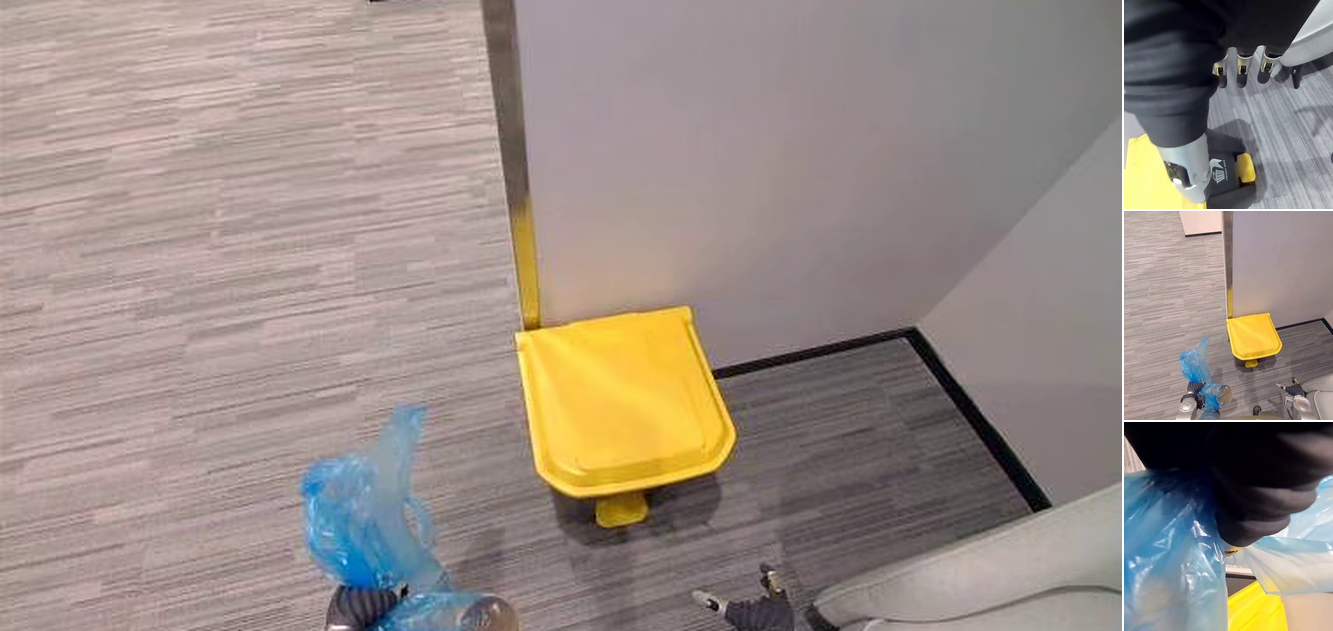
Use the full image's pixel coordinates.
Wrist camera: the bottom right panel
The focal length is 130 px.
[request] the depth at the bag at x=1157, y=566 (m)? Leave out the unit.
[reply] 0.095
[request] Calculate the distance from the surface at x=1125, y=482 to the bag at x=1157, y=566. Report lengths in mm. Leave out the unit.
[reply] 82
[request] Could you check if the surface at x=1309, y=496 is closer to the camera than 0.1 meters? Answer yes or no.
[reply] yes
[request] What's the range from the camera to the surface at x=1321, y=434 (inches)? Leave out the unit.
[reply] 1.7
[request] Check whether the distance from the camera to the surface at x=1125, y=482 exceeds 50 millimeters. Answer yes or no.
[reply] yes
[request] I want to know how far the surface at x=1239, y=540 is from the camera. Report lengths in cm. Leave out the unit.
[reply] 8.9
